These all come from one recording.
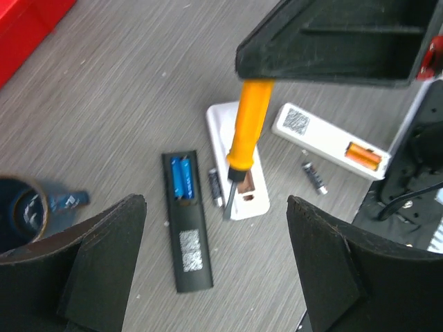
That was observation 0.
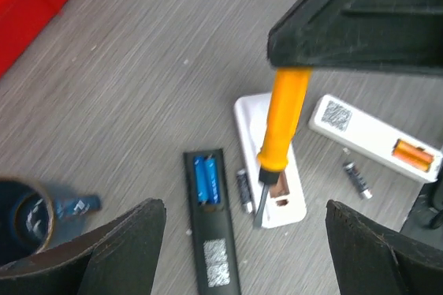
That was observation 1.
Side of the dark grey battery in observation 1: right.
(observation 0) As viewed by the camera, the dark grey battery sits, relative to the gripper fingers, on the right.
